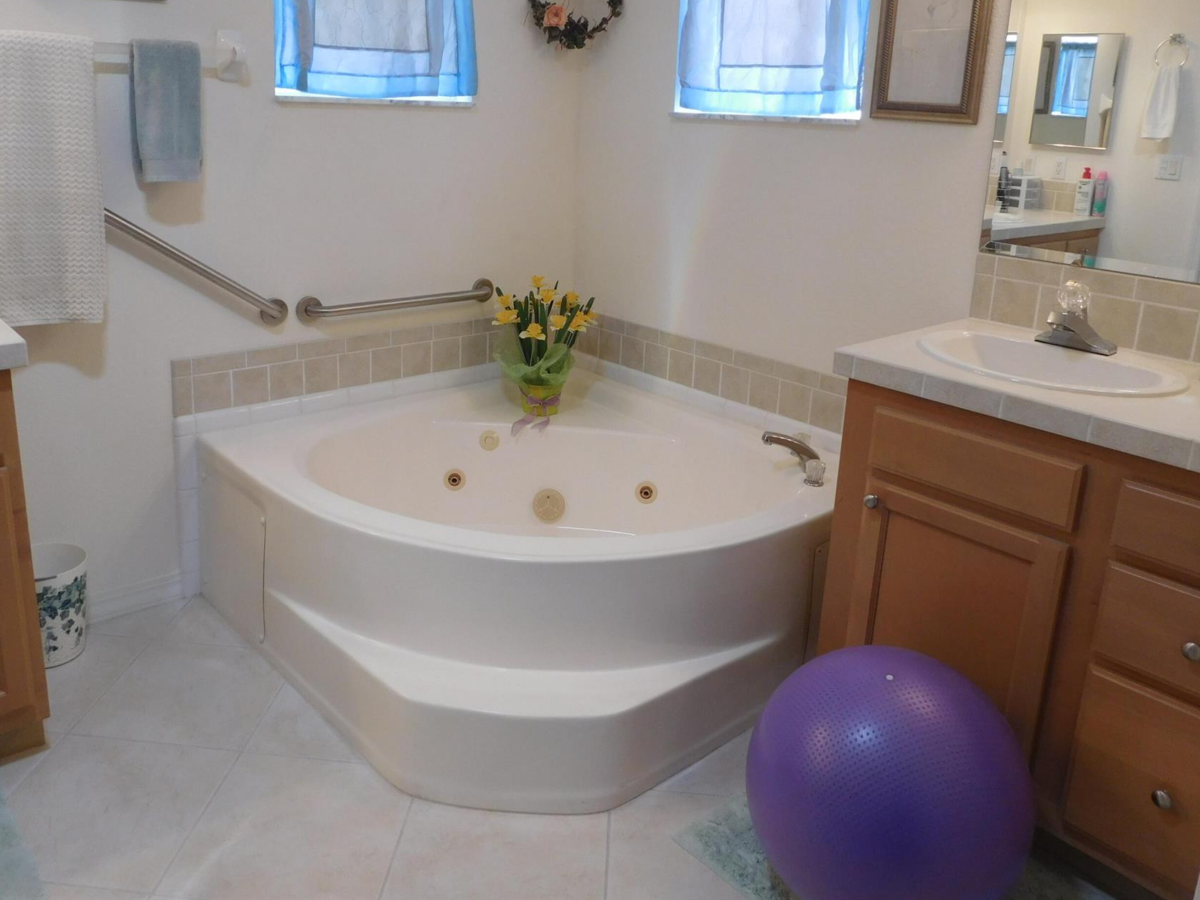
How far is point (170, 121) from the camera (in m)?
2.37
